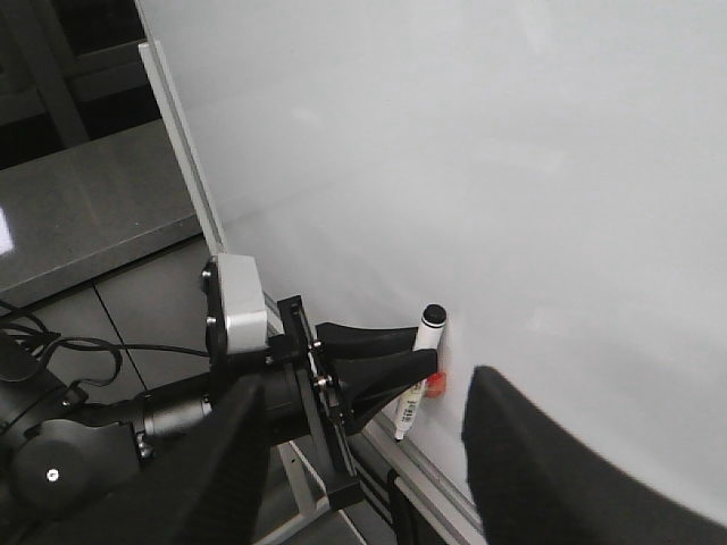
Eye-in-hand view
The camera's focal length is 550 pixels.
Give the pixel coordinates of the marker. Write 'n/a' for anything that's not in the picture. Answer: x=424, y=346
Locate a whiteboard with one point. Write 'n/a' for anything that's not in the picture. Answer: x=510, y=172
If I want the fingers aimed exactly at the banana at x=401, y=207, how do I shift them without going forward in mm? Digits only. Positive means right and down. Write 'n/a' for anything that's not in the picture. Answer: n/a
